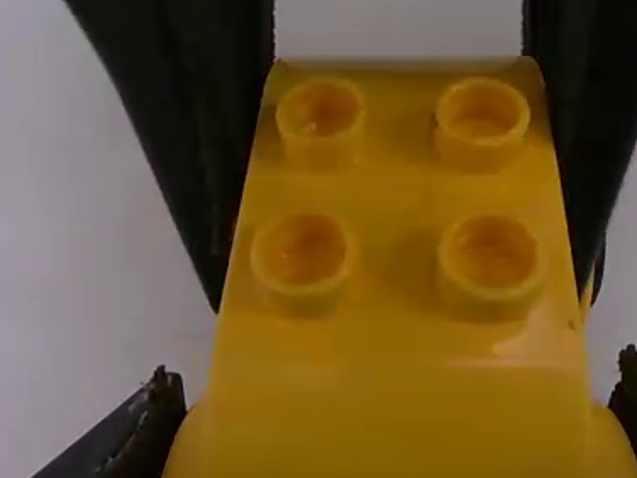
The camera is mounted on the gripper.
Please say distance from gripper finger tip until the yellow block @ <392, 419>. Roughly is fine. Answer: 4 centimetres
